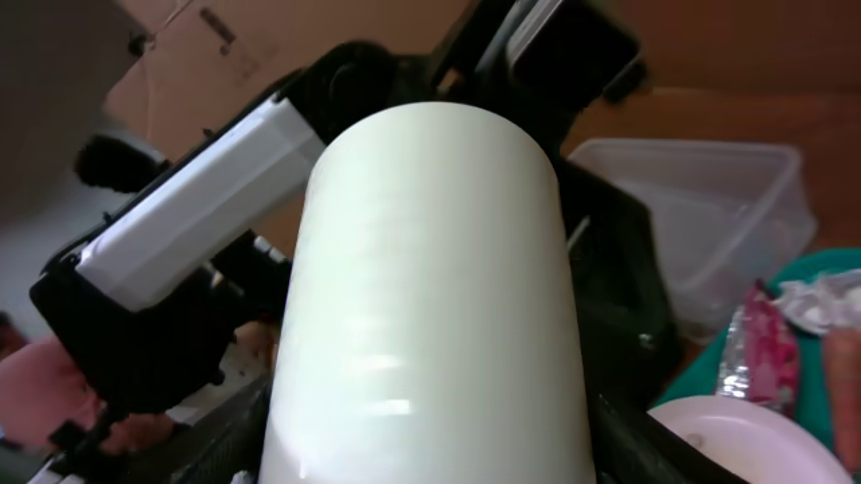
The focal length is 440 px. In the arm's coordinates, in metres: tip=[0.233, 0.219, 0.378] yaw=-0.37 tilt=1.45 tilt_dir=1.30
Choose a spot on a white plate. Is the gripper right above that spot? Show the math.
White plate: pixel (743, 434)
Spot straight below the gripper: (425, 400)
Offset right in the picture ≈ 0.049 m
Offset up in the picture ≈ 0.162 m, ignoring height (the point only appears below the landing spot because of the viewpoint)
Picture right, in the arm's axes = (cos(yaw), sin(yaw)) = (cos(-0.37), sin(-0.37)) = (0.932, -0.362)
Picture up, in the arm's axes = (-sin(yaw), cos(yaw)) = (0.362, 0.932)
Move = offset right × picture right + offset up × picture up = 0.049 × (0.932, -0.362) + 0.162 × (0.362, 0.932) = (0.104, 0.133) m
Goal = tip + move = (0.233, 0.219) + (0.104, 0.133) = (0.337, 0.352) m
Length of the move = √(0.104² + 0.133²) = 0.169 m
Lined up (within 0.02 m)? 0.169 ≥ 0.02, so no
